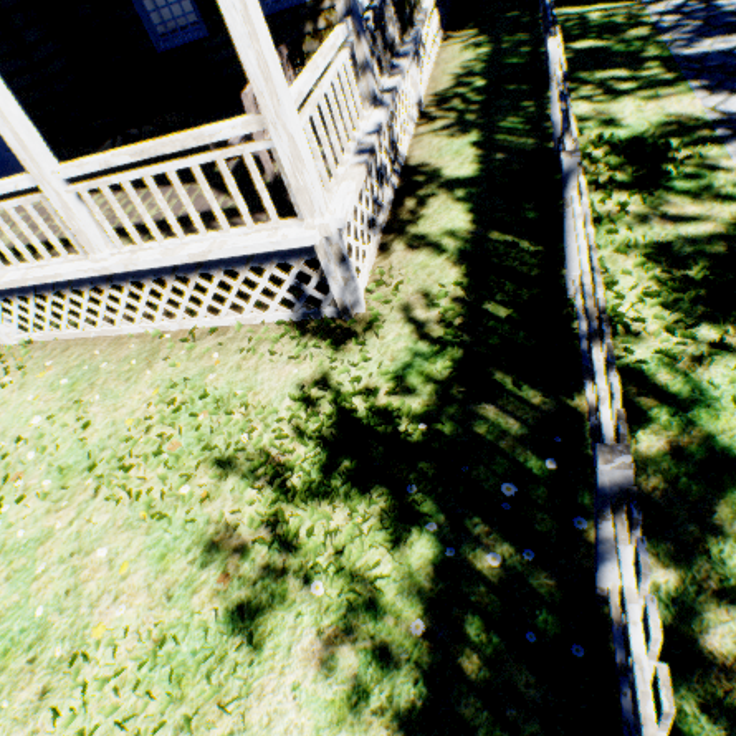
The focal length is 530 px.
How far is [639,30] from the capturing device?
8240mm

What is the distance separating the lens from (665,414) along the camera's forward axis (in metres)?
3.71

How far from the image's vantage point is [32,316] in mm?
6365

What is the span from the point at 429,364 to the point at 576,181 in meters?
1.77

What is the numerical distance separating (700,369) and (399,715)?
2.95 metres

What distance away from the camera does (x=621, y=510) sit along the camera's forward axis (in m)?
2.22

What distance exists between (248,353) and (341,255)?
1.42 meters

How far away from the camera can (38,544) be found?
4.30 metres

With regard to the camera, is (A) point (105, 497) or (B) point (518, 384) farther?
(A) point (105, 497)

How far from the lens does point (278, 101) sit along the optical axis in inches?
147

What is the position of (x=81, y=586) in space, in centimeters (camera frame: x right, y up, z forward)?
(-218, -165, 392)

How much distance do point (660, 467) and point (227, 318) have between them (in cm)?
417

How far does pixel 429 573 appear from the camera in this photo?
11.0 ft

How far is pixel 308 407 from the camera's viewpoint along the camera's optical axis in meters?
4.57

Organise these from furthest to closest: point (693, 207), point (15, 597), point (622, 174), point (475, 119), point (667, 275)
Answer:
point (475, 119), point (622, 174), point (693, 207), point (667, 275), point (15, 597)

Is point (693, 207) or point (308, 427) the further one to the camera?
point (693, 207)

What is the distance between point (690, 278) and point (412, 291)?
2294 millimetres

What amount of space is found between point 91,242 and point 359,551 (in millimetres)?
4031

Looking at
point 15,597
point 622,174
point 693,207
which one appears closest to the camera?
point 15,597

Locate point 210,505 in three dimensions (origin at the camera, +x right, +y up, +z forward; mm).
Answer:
(-1253, -1072, 4133)

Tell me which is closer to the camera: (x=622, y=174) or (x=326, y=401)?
(x=326, y=401)

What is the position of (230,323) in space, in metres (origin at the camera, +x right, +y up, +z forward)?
(-1.54, 0.50, 5.72)

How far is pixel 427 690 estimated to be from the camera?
295 cm
